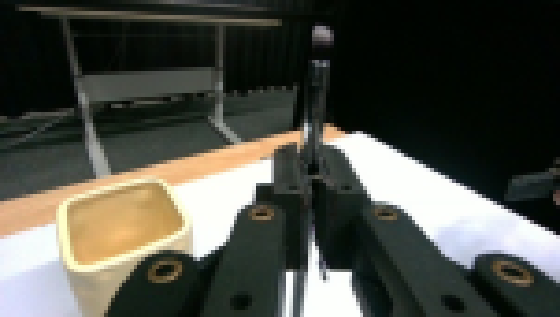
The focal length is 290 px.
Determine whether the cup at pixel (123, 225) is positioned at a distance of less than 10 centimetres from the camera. no
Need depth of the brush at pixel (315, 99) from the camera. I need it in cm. 8.9 centimetres
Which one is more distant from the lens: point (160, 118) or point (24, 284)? point (160, 118)
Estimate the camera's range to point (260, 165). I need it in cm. 49.8 centimetres
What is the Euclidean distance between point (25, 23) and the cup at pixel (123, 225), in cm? 193.0 centimetres
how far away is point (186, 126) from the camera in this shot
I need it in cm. 189.2 centimetres
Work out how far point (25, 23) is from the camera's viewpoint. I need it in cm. 153.1 centimetres
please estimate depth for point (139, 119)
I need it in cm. 188.2 centimetres
